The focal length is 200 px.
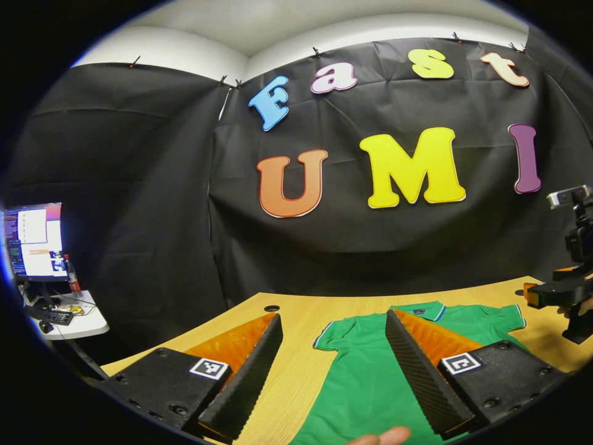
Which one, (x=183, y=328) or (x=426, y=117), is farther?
(x=183, y=328)

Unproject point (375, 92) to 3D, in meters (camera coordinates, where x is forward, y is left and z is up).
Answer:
(0.597, -0.288, 0.612)

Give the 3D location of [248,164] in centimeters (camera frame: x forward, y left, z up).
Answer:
(84.8, 22.5, 29.6)

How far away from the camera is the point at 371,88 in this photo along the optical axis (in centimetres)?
60.5

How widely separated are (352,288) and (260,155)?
0.741 m

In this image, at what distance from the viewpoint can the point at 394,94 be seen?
55.4 centimetres

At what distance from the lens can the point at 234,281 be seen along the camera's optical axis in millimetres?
873

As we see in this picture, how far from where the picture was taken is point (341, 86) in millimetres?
672

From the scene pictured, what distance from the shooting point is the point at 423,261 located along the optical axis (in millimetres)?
559

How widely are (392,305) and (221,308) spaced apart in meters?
0.780

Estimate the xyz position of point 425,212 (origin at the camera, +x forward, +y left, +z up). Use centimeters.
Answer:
(54.3, -41.4, 3.8)

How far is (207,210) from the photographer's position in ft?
2.931

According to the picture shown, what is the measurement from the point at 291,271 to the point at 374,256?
343 millimetres

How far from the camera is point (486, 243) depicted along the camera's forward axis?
44.2 centimetres

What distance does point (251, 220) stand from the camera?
82.0 cm

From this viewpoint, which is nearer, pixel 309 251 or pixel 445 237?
pixel 445 237

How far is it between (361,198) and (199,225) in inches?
28.38

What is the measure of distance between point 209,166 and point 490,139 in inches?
48.58

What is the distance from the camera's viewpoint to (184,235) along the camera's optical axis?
0.795 m

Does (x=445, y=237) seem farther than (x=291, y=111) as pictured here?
No

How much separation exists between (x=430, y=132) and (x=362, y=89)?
36.9 cm
